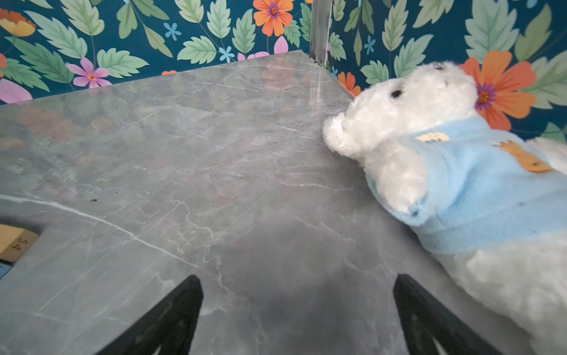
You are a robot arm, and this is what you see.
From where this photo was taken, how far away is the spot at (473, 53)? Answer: Maybe 22.8 centimeters.
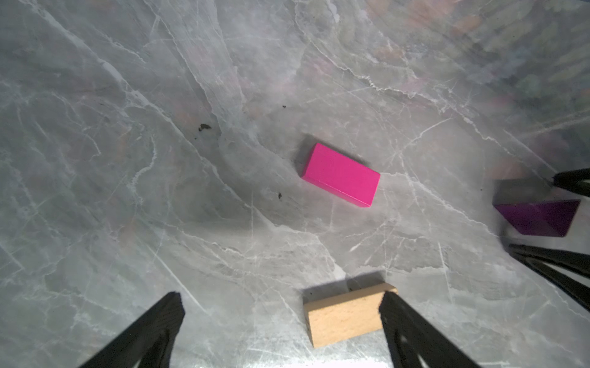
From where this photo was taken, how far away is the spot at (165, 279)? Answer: Maybe 15.0 centimeters.
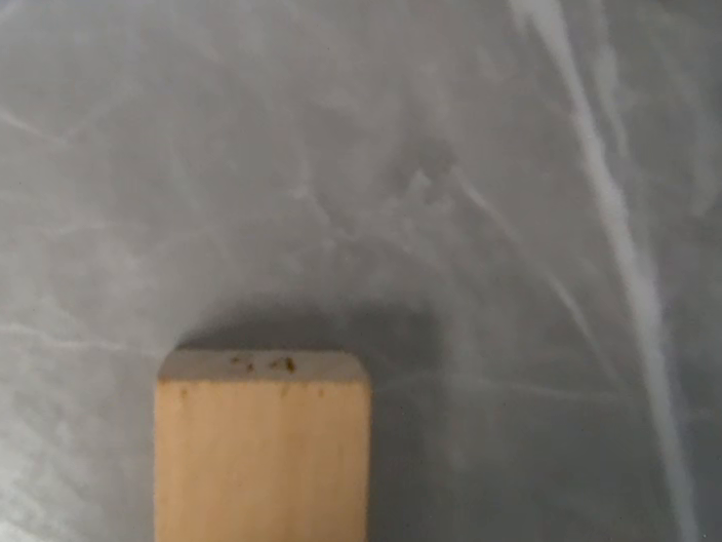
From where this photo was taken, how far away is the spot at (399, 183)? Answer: Maybe 9.3 centimeters.
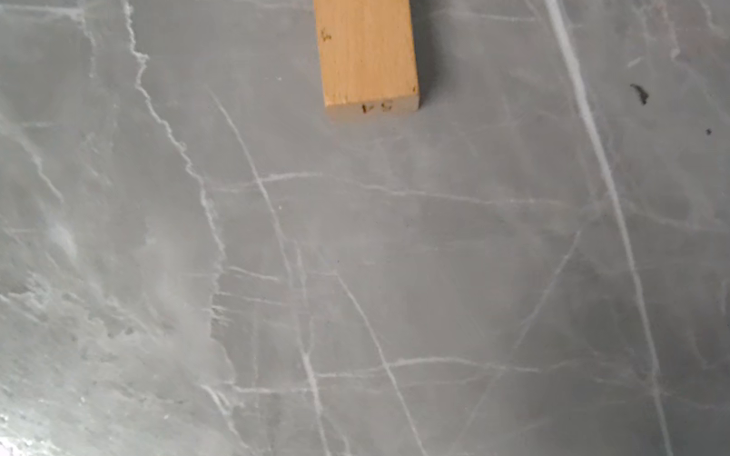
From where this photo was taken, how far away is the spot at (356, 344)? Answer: Maybe 17.0 centimeters.
